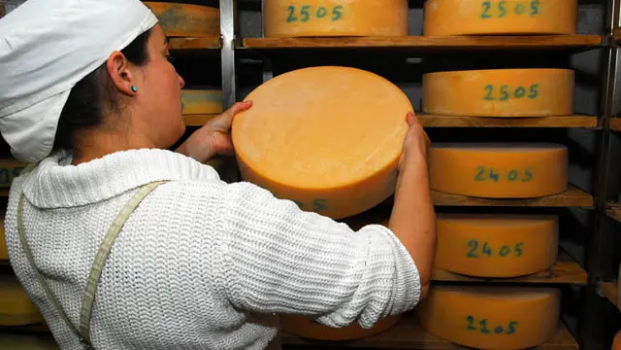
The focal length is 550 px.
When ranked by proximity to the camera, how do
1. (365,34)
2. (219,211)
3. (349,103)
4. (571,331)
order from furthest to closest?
(571,331) > (365,34) > (349,103) > (219,211)

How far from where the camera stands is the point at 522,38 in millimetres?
1670

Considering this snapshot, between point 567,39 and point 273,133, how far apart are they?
98 cm

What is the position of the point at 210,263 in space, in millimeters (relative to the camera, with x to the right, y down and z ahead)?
(-136, 121, 741)

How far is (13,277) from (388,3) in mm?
1750

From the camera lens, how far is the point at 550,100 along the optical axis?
1.72 m

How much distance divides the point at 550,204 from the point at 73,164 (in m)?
1.47

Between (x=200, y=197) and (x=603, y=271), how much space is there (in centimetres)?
165

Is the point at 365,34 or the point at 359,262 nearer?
the point at 359,262

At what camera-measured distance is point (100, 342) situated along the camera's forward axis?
845 mm

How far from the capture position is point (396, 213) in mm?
966

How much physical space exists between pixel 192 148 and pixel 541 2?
1.11 meters

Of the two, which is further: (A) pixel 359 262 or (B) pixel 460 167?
(B) pixel 460 167

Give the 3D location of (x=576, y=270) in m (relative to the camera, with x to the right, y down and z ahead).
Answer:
(0.91, 0.33, 1.87)

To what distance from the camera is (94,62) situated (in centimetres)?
81

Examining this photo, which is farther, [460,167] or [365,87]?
[460,167]

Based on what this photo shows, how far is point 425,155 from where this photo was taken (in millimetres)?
1157

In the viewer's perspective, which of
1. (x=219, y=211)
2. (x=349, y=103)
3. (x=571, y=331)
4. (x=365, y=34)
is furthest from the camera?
(x=571, y=331)

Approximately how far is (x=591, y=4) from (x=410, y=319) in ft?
4.59

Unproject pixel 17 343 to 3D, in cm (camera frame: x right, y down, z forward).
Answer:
(-111, 64, 207)

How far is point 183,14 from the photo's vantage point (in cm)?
179

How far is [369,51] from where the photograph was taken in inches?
77.3

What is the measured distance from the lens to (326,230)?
0.80 meters
